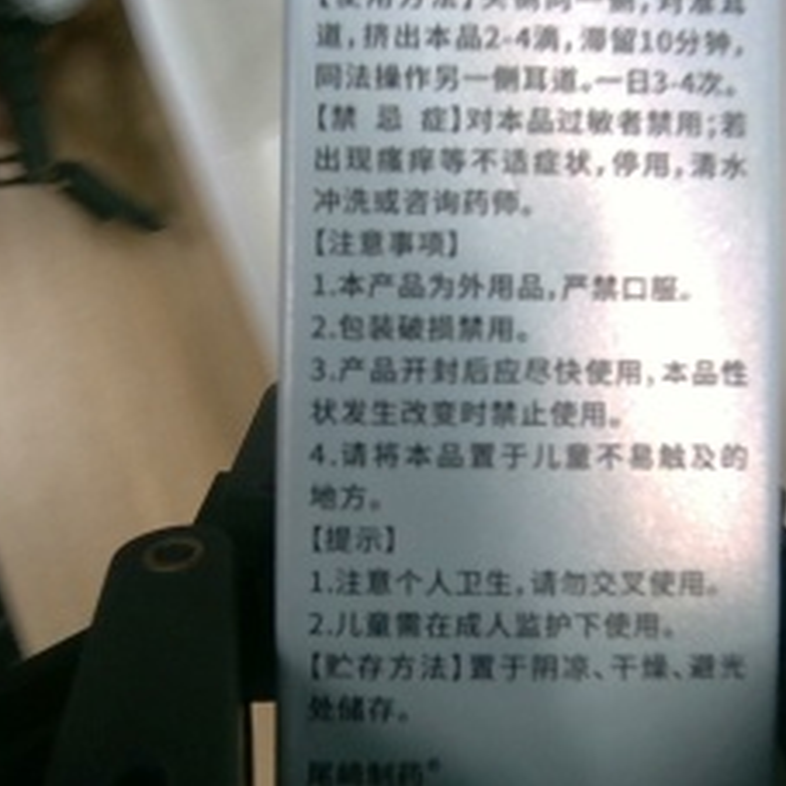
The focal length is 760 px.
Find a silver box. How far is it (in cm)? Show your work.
Position in the image: (524, 386)
Edges: (282, 384), (777, 384)
Size in the image = 777 - 282 = 495 px
True size: about 4.5 cm
Depth = focal length * true size / size in the image = 760 * 4.5 / 495 = 6.9 cm
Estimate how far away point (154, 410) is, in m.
0.304
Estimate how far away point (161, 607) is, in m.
0.066
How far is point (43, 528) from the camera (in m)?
0.299
